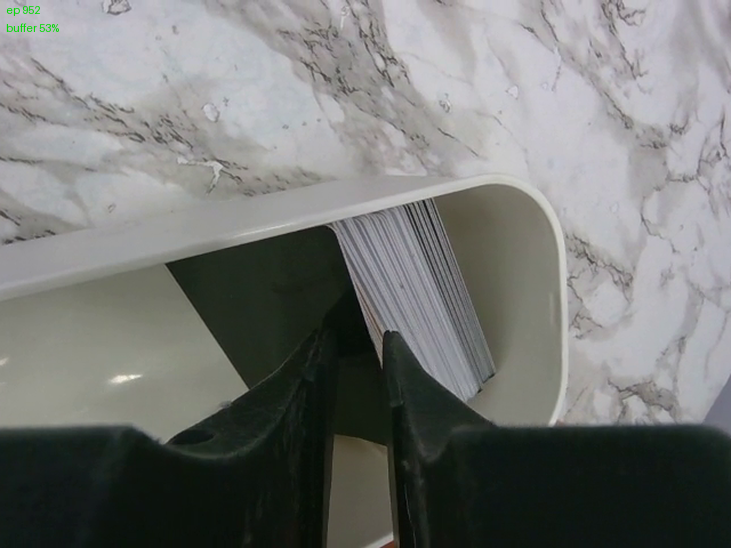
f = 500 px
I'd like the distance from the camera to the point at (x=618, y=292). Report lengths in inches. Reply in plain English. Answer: Somewhere near 11.9 inches.
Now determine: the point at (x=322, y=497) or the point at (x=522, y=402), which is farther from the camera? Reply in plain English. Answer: I think the point at (x=522, y=402).
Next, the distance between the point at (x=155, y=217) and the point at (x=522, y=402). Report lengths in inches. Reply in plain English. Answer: ~5.7 inches
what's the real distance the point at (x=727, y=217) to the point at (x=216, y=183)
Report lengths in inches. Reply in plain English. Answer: 13.9 inches
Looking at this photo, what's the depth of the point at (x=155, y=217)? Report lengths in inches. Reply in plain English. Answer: That's 6.8 inches.
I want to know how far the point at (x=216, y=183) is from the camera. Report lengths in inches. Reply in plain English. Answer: 7.1 inches.
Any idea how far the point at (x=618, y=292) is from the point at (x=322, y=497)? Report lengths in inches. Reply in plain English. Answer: Around 10.4 inches.
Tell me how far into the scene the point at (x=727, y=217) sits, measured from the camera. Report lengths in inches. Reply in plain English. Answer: 13.6 inches.
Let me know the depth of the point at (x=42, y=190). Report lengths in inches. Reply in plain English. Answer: I'd say 6.2 inches.
